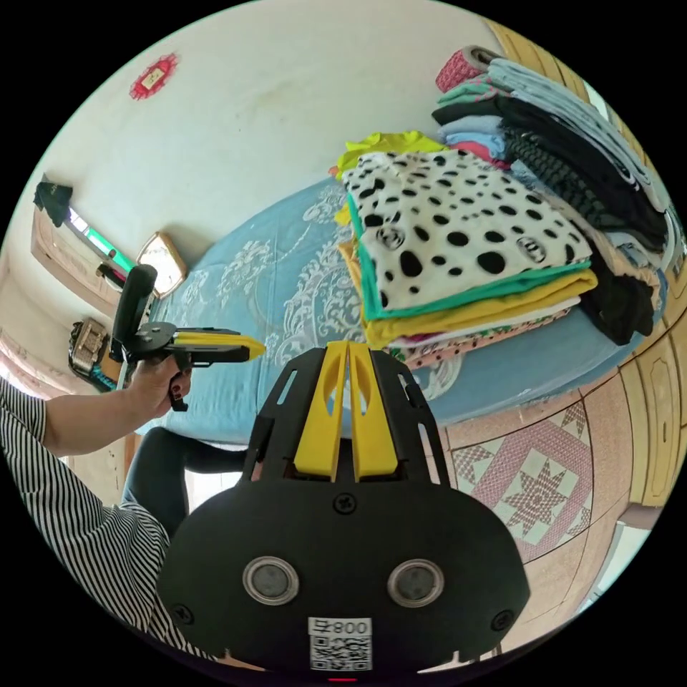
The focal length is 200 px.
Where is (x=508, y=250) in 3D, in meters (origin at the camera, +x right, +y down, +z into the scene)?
(0.195, -0.120, 0.178)

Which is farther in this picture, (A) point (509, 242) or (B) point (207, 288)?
(B) point (207, 288)

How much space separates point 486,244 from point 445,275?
0.248 ft

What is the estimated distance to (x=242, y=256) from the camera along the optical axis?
2.435 ft

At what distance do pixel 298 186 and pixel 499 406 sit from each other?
1212 millimetres

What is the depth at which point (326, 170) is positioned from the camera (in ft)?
2.537

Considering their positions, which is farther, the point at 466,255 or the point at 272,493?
the point at 466,255

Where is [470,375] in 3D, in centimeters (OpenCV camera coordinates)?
(18.2, 3.8, 26.3)

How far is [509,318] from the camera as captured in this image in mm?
212

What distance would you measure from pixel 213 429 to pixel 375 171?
686 mm

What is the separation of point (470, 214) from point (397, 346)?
0.730 ft

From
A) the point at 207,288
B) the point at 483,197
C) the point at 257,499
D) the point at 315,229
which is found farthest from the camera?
the point at 207,288

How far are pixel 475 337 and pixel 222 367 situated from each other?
562 millimetres

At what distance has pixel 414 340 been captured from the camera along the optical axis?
9.73 inches

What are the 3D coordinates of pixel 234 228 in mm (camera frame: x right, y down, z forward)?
(-681, -727, 971)

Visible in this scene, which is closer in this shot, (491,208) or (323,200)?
(491,208)

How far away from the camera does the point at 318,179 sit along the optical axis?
81.1cm

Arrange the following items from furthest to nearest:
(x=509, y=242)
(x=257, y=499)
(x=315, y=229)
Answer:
1. (x=315, y=229)
2. (x=509, y=242)
3. (x=257, y=499)

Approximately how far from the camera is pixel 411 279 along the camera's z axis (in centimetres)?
22.0

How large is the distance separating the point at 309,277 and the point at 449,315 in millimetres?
376

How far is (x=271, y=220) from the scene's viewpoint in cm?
79.3

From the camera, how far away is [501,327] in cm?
22.8

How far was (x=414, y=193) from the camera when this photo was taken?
24.7 cm
